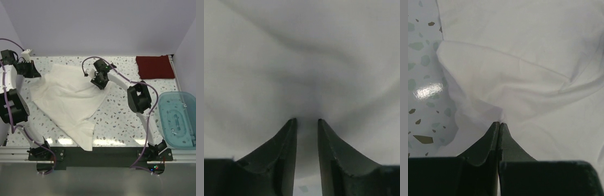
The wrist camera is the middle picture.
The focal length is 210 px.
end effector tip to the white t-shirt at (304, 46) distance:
5 cm
